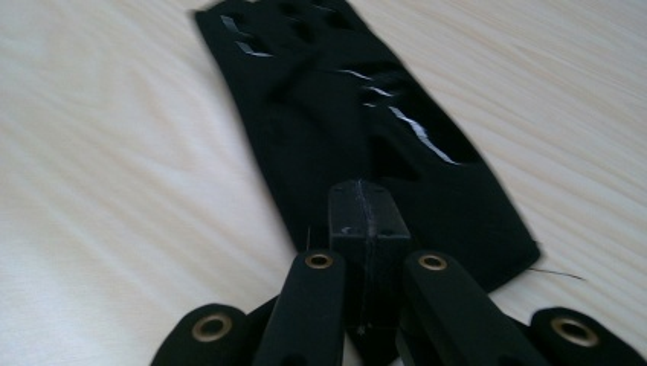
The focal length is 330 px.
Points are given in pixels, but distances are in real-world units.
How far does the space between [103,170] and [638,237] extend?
0.246 m

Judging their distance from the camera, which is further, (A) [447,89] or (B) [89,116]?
(A) [447,89]

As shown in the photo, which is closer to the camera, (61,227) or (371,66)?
(61,227)

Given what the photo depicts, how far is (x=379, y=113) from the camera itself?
157 millimetres

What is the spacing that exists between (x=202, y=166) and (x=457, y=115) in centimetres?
13.4

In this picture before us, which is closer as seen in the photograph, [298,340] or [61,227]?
[298,340]

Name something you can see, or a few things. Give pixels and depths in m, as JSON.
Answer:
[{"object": "glove", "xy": [359, 130], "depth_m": 0.150}]

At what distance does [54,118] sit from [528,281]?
0.227m

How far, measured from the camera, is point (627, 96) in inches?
7.73

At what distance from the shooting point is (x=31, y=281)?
0.403 feet

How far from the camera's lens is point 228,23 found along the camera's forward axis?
0.161m

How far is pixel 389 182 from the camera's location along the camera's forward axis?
5.50 inches

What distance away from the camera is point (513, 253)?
0.128 m

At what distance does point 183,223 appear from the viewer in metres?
0.138

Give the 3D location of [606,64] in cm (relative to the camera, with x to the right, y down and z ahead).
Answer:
(17.9, -7.5, 20.8)

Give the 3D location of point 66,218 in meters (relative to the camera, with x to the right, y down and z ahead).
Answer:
(-0.105, 0.015, 0.135)

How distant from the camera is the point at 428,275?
6.6 cm

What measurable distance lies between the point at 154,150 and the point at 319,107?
0.258ft
